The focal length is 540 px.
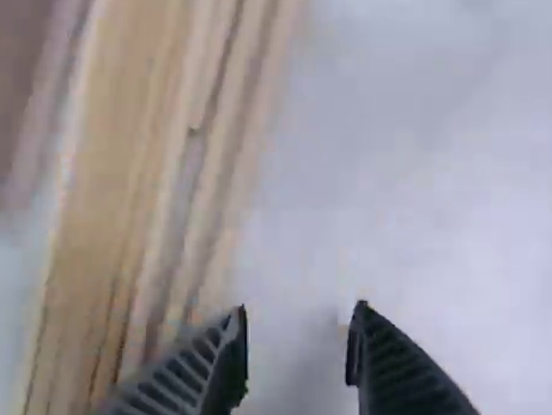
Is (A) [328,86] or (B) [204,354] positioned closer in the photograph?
(B) [204,354]

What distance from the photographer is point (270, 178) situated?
140 millimetres

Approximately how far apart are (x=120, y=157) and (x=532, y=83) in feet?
0.34

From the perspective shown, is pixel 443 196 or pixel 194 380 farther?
pixel 443 196

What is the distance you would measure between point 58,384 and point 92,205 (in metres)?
0.06

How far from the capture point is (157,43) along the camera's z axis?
141mm

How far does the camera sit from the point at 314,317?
143mm

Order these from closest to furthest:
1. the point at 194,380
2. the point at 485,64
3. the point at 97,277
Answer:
the point at 194,380 → the point at 485,64 → the point at 97,277

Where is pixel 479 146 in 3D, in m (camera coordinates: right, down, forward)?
(0.048, -0.014, 0.128)

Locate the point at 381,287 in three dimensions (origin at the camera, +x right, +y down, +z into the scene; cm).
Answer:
(2.7, 2.0, 13.8)

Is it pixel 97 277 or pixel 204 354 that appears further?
pixel 97 277

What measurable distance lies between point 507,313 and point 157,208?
0.09 metres

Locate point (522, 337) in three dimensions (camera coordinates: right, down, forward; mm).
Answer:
(61, 32, 131)

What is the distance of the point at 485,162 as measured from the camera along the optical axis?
12.9 cm

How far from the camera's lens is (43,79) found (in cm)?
14.6

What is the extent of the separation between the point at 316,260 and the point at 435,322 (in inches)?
1.33

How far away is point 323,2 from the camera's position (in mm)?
132

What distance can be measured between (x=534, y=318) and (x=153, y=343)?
101mm

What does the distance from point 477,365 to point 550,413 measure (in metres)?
0.02

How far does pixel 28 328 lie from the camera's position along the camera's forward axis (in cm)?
16.1

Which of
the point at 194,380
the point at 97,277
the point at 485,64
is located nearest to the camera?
the point at 194,380

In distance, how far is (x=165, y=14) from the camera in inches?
5.47

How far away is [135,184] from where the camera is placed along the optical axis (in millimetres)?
147
